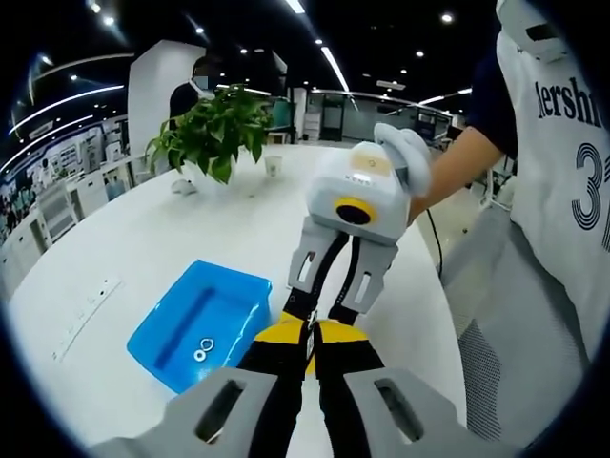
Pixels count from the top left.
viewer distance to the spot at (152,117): 2017 mm
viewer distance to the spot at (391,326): 233 mm
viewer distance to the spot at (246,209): 511 mm
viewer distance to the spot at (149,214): 473 mm
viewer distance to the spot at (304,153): 1261 mm
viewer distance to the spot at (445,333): 210 mm
